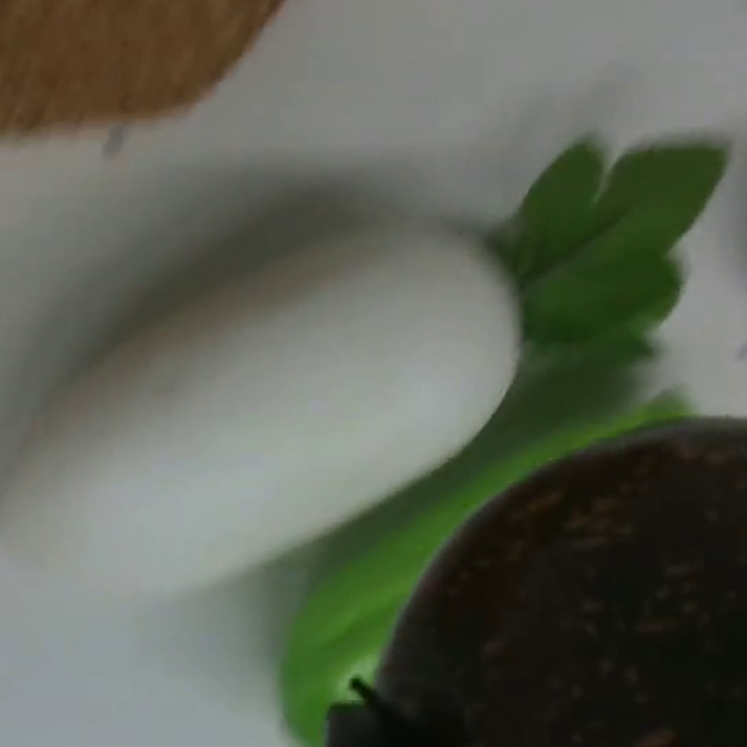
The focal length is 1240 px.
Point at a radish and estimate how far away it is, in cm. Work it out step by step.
Location: (317, 381)
Opposite edges: (8, 542), (513, 289)
Apparent size = √((513 − 8)² + (542 − 289)²) = 565 px
Physical size ≈ 13.4 cm
Distance from the camera = focal length × physical size / apparent size = 1240 × 13.4 / 565 = 29.4 cm
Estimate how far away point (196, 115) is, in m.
0.312
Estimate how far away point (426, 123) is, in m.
0.324
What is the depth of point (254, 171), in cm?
31.5
